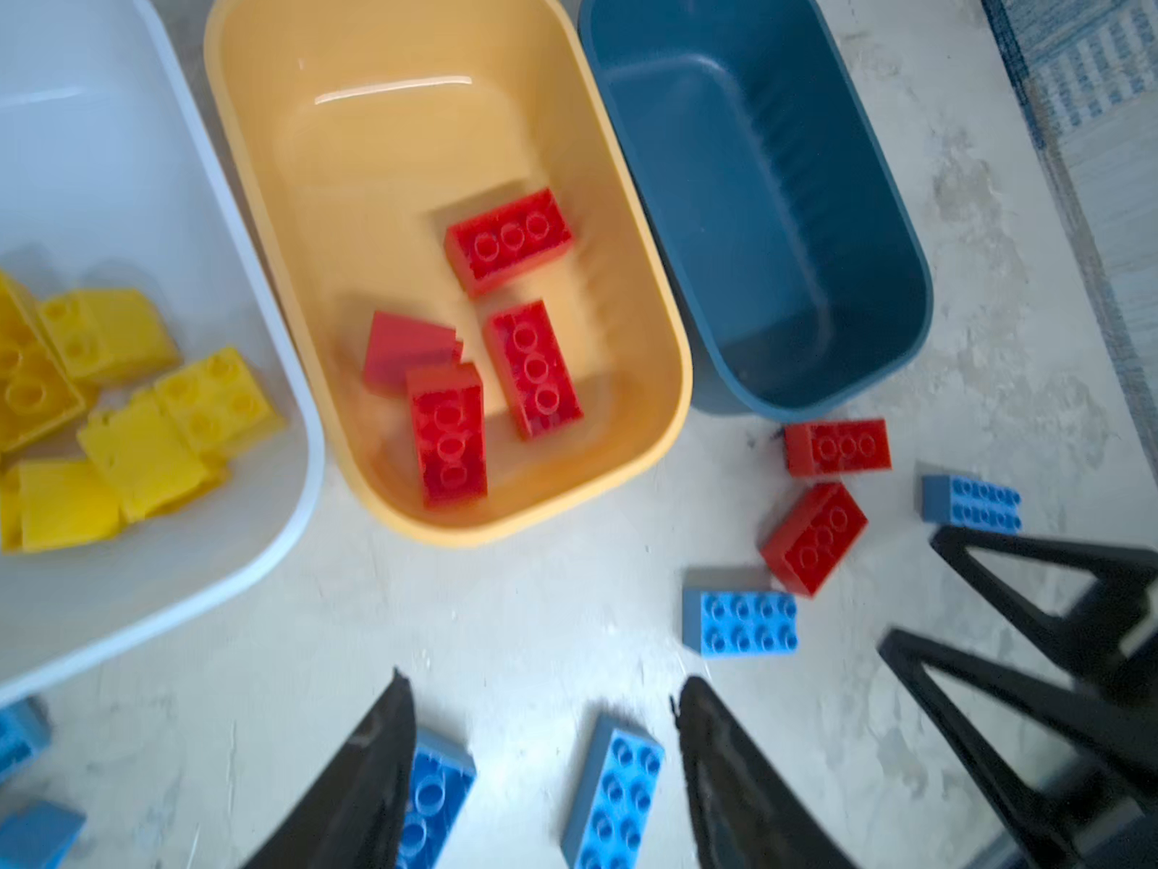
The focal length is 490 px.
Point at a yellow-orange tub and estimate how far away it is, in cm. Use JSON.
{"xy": [343, 150], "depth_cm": 25.0}
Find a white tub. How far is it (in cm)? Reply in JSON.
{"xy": [28, 114], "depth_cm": 21.8}
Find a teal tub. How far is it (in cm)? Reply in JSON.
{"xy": [745, 226], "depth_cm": 32.1}
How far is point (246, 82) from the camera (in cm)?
21.1
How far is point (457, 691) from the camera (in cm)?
24.4
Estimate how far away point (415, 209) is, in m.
0.260
